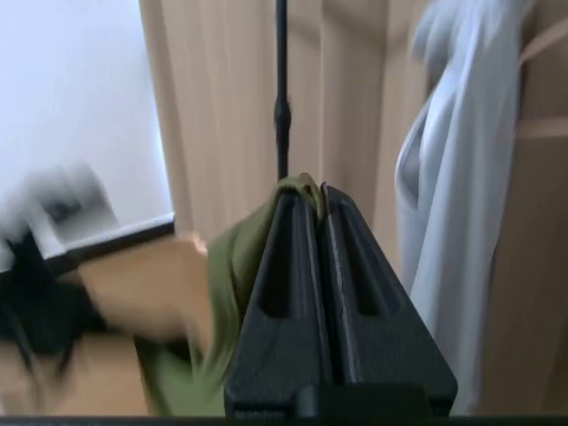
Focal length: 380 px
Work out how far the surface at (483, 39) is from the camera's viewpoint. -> 31.7cm.
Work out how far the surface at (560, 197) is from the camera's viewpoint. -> 50.2cm.
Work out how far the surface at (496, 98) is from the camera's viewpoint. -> 33.9cm.
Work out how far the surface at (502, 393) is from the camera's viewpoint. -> 66.0cm.
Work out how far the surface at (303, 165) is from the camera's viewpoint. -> 91.8cm.
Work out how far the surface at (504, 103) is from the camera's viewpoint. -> 35.1cm.
